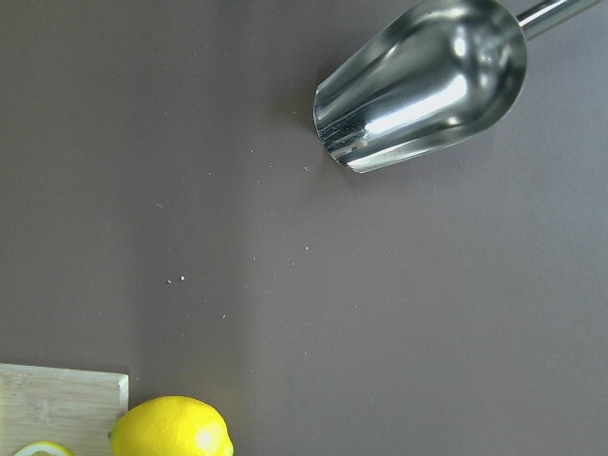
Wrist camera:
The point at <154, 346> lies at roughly 14.3 inches from the camera.
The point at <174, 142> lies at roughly 13.4 inches from the camera.
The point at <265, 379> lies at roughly 14.4 inches from the camera.
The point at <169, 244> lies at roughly 13.8 inches from the camera.
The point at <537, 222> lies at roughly 13.7 inches from the camera.
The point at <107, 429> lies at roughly 14.2 inches from the camera.
